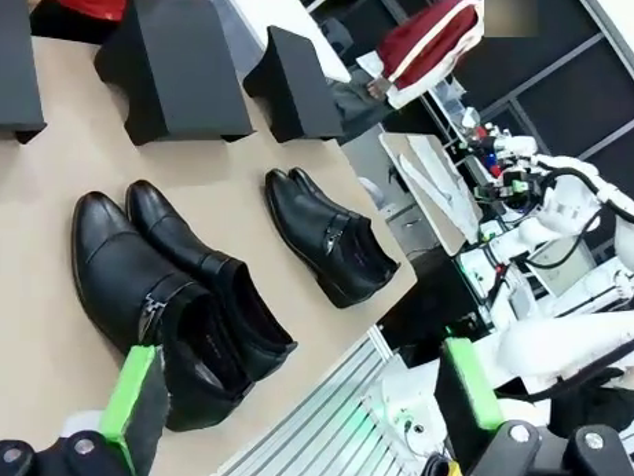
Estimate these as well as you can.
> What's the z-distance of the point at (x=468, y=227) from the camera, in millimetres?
Seen from the camera, the point at (x=468, y=227) lies at a depth of 2404 millimetres.
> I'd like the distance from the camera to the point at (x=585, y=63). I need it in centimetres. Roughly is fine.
From the viewpoint of this photo, the point at (x=585, y=63) is 393 centimetres away.
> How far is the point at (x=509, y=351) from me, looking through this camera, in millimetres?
The point at (x=509, y=351) sits 915 millimetres from the camera.
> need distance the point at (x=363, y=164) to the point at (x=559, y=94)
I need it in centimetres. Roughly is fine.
Measured in 3D, the distance from the point at (x=363, y=164) to the point at (x=559, y=94) is 292 centimetres.
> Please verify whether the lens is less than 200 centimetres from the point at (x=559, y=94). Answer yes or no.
no
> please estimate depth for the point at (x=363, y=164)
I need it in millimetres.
The point at (x=363, y=164) lies at roughly 2241 millimetres from the camera.
